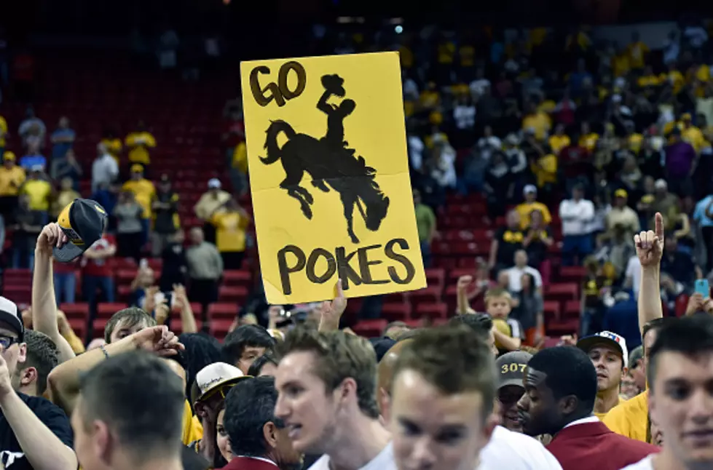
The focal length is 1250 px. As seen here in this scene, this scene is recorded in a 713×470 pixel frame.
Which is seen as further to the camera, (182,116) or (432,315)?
(182,116)

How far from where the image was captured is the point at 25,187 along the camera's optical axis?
703 inches

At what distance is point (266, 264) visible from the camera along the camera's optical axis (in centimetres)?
671

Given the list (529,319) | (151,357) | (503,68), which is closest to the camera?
(151,357)

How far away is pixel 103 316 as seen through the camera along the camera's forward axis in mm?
16547

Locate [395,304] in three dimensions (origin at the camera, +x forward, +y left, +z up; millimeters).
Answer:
(17578, -543, -978)

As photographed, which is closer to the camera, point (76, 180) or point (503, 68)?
point (76, 180)

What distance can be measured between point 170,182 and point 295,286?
14.9 meters

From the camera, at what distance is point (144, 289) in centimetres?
1631

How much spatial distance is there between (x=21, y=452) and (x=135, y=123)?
20.0 metres

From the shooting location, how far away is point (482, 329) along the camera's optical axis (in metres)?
5.84

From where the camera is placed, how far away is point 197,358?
672cm

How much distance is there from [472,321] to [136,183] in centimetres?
1342

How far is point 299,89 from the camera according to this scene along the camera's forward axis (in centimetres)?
723

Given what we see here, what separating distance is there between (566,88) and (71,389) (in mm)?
19713

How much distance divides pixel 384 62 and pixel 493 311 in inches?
151

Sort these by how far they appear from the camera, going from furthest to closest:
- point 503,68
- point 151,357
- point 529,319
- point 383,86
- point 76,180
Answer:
point 503,68, point 76,180, point 529,319, point 383,86, point 151,357

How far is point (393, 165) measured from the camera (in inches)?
282

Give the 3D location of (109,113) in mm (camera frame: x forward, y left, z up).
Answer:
(24500, 4840, 2377)

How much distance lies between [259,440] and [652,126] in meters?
17.1

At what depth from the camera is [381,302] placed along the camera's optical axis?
17.4 metres

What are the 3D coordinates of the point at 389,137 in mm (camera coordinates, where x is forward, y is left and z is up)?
(7137, -187, 555)

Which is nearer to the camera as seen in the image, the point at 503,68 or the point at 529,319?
the point at 529,319
